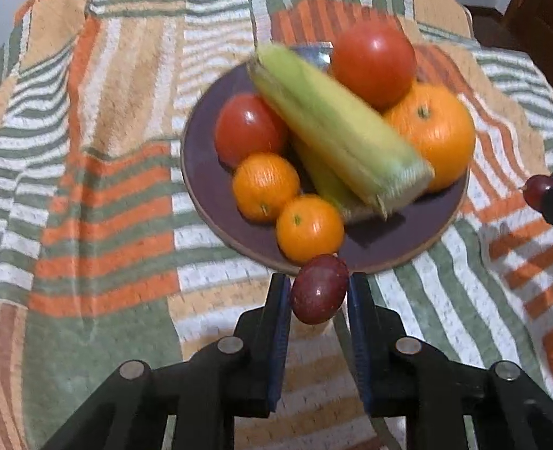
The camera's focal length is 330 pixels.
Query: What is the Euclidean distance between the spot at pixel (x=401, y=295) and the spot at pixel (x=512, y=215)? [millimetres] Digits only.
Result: 102
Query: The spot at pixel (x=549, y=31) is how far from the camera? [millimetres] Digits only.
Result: 1128
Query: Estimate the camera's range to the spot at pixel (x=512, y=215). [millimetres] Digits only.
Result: 179
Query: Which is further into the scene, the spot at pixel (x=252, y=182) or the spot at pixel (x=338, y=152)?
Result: spot at pixel (x=252, y=182)
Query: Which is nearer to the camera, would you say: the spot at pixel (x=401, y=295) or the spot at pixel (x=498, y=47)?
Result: spot at pixel (x=401, y=295)
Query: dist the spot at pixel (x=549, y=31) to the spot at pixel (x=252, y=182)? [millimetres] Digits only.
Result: 2114
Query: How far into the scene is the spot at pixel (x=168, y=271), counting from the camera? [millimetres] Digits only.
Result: 174
